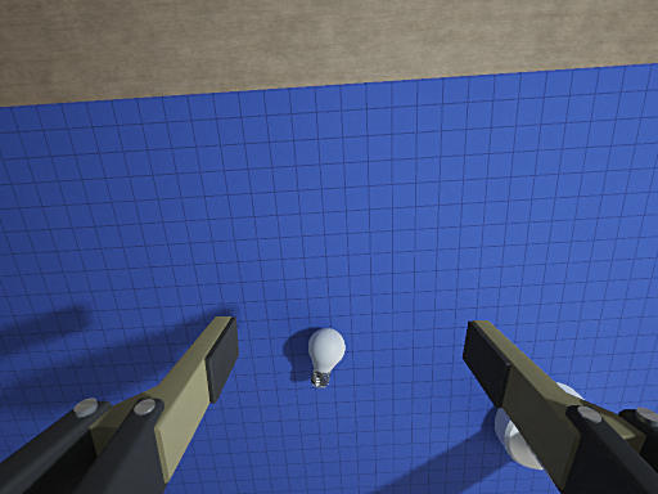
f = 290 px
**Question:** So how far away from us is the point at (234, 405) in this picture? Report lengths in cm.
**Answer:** Close to 29.1 centimeters.

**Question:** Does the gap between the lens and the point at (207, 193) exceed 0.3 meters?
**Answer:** nope

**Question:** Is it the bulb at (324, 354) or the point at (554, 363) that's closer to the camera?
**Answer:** The bulb at (324, 354), I think.

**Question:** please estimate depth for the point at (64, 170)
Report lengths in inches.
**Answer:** About 9.1 inches from the camera.

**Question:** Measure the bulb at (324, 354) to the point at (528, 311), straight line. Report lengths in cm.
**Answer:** About 19.1 centimeters, straight-line.

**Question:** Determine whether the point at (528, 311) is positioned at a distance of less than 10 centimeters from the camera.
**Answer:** nope

